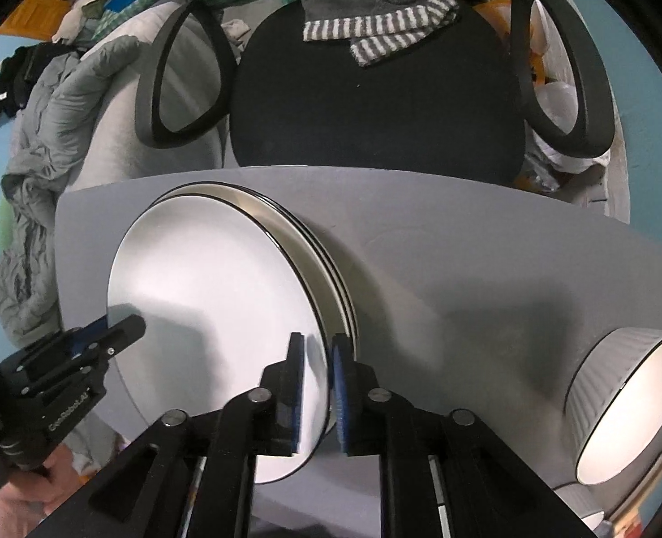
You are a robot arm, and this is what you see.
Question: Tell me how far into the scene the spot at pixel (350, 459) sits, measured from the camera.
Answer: 17.6 centimetres.

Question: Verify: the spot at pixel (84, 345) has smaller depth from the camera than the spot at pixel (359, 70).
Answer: Yes.

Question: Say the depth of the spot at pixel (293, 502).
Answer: 20.5 centimetres.

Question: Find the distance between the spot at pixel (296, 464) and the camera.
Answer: 12.0 centimetres.

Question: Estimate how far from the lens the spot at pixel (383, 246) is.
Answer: 14.8 centimetres.

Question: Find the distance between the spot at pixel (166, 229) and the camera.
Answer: 14.1 centimetres.

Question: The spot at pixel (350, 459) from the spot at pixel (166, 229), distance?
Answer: 20.7 centimetres.

